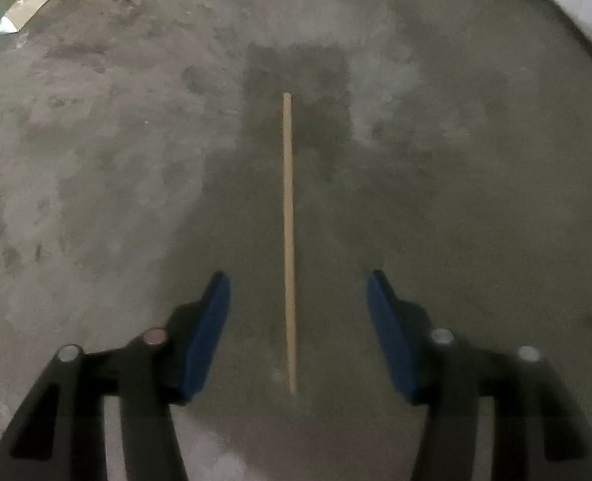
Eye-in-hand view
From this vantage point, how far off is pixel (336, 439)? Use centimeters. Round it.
The depth is 17 centimeters.
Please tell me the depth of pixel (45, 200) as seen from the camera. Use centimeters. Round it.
20 centimeters or so.
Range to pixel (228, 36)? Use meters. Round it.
Estimated at 0.23 meters.
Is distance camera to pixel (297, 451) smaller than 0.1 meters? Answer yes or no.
No.
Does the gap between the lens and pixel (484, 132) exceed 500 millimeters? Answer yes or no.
No.
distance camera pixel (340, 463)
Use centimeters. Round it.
It's roughly 17 centimeters from the lens.
